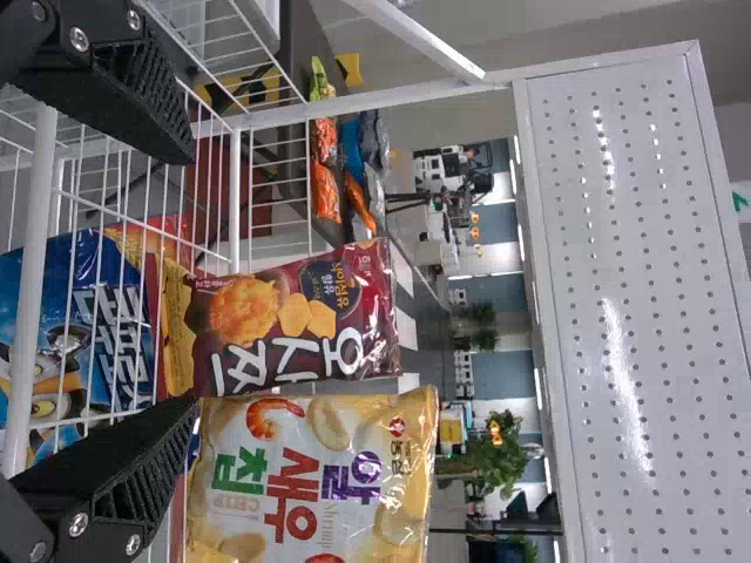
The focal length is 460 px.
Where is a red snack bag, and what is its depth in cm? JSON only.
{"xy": [313, 319], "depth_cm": 45.8}
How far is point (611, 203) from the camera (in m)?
0.461
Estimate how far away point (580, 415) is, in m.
0.430
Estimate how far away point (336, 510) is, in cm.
40.9
